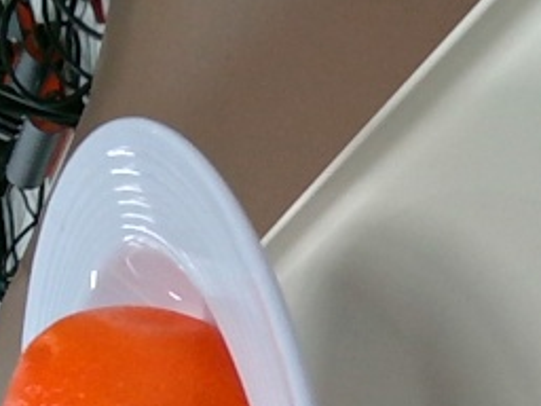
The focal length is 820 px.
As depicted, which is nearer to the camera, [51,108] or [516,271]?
[516,271]

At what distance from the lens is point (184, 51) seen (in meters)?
0.42

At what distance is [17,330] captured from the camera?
30.59 inches

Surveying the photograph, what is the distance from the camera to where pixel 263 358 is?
0.14 m

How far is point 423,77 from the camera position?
224 mm

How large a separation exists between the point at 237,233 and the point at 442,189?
100 mm

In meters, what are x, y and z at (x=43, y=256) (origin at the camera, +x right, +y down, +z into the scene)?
(-0.068, 0.017, 0.258)

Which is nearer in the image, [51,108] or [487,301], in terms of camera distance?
[487,301]

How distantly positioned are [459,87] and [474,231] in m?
0.04

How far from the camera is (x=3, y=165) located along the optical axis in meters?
0.88

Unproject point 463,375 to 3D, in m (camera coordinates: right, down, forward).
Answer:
(0.052, 0.046, 0.211)

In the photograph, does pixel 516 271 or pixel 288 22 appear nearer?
pixel 516 271

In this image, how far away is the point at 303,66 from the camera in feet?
1.03

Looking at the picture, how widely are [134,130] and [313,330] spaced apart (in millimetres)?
116

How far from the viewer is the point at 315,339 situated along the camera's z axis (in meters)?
0.28

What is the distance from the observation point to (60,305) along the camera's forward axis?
25.7cm

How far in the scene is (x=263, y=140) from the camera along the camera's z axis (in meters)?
0.34

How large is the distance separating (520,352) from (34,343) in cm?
11.4

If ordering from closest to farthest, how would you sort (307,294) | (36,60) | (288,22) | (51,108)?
(307,294)
(288,22)
(51,108)
(36,60)

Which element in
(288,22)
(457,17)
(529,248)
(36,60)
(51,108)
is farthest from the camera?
(36,60)

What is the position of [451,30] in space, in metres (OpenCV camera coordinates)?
(0.052, -0.048, 0.237)

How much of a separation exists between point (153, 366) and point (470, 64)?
114 mm

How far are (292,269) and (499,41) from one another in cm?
12.1
